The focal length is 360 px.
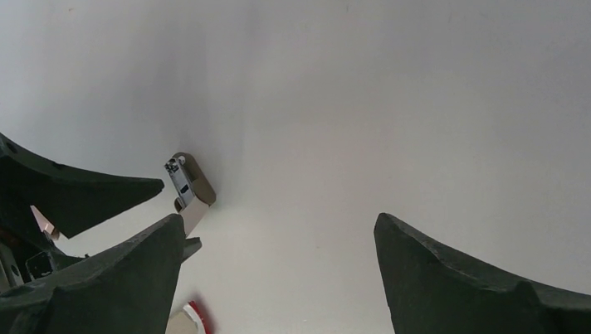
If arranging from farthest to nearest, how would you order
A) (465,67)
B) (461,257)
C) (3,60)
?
(3,60), (465,67), (461,257)

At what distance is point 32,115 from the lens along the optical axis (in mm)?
454

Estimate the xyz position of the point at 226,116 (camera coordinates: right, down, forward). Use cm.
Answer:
(-6.3, -4.5, 32.0)

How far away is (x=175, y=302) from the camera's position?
326 millimetres

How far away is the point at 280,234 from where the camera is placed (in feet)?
0.94

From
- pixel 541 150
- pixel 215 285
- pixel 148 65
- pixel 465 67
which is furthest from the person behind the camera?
pixel 148 65

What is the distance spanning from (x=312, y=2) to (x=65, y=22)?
338 mm

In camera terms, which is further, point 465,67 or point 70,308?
point 465,67

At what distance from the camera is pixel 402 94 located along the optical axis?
25.6 centimetres

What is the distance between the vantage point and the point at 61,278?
0.259 ft

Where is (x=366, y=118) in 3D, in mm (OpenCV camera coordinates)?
(52, -36, 265)

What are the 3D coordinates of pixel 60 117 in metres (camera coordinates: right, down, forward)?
(-0.289, -0.061, 0.427)

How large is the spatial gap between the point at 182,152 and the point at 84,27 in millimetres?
232

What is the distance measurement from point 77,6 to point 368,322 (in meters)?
0.48

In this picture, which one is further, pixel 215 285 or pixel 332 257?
pixel 215 285

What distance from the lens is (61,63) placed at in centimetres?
43.7

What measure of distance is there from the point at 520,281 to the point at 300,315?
0.705 ft

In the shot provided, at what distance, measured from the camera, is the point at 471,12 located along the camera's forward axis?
0.793ft

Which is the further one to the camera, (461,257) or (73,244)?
(73,244)

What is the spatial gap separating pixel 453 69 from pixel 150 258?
22.3 centimetres

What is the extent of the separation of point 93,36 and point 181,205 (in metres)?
0.26

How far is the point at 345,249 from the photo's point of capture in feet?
0.86

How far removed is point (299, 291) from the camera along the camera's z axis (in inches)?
10.82
